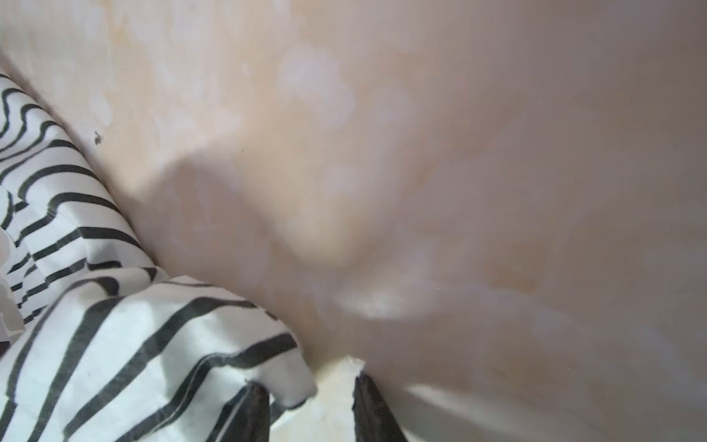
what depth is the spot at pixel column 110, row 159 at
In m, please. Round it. The spot at pixel column 110, row 159 is at a depth of 0.14 m.
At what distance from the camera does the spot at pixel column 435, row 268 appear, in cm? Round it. The spot at pixel column 435, row 268 lies at roughly 8 cm from the camera.
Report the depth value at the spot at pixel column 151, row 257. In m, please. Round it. Along the camera's viewing axis, the spot at pixel column 151, row 257 is 0.15 m out.
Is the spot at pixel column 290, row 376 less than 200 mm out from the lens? yes
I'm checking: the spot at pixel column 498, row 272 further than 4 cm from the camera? yes
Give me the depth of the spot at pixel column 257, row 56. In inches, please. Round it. In camera coordinates, the spot at pixel column 257, row 56 has a depth of 4 in.
